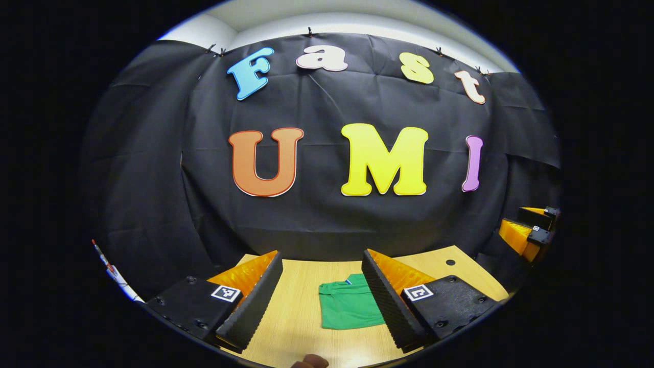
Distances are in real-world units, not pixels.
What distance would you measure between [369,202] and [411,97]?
0.523 meters

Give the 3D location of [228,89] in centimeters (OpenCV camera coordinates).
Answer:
(-43.9, -51.1, 51.0)

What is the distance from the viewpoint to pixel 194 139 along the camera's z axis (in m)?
0.518

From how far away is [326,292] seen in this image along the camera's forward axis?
1.461 feet

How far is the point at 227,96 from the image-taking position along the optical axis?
51.9 centimetres

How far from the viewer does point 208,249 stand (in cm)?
61.3

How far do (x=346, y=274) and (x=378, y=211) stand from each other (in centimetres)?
30.4

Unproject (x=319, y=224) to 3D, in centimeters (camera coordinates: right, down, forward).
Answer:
(-2.3, 15.1, 59.6)

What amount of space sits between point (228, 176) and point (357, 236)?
1.914 ft

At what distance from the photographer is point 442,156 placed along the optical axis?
53.7 centimetres

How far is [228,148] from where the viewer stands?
1.869 ft

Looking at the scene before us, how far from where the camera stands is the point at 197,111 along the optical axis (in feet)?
1.653

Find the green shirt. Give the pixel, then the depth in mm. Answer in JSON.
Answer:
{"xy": [348, 309], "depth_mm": 361}

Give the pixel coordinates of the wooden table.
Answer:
(296, 316)

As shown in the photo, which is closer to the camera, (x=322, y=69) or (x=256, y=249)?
(x=322, y=69)

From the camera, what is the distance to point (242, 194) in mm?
588

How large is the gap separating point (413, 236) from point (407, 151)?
39.2 centimetres

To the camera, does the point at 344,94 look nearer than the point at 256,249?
Yes
